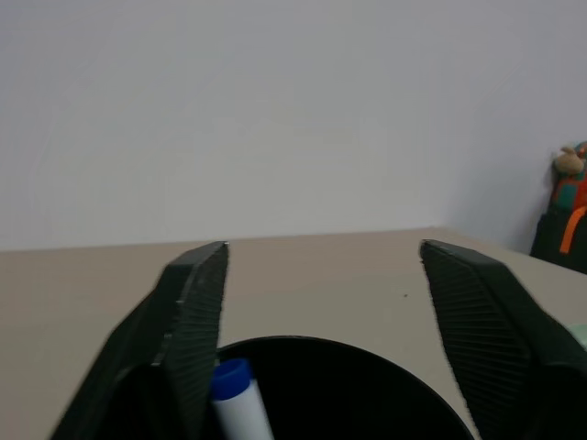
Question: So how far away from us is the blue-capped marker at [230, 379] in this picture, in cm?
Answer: about 13.9 cm

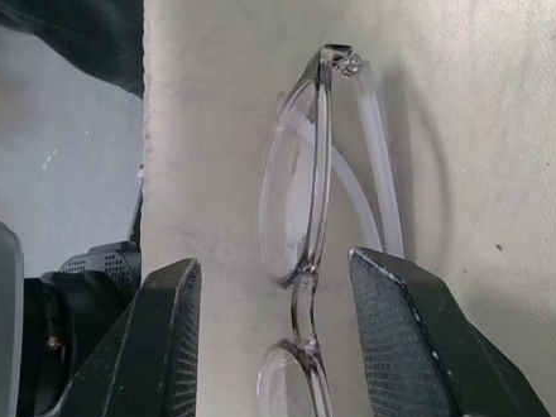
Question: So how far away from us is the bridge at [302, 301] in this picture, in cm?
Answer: about 10.9 cm

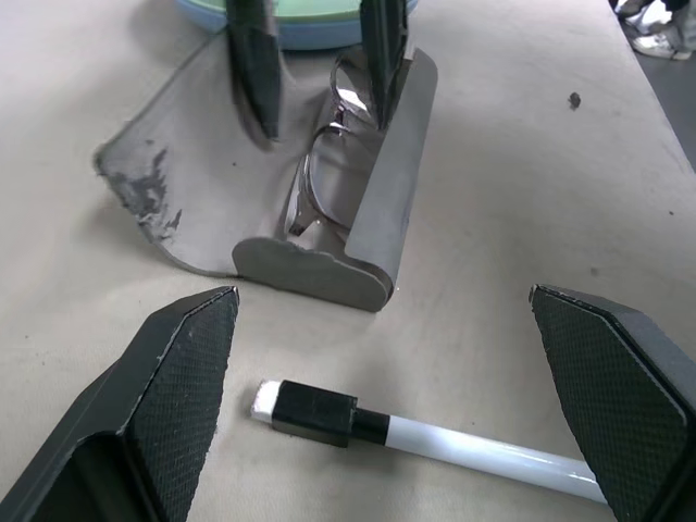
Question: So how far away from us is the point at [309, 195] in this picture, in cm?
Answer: about 18.6 cm

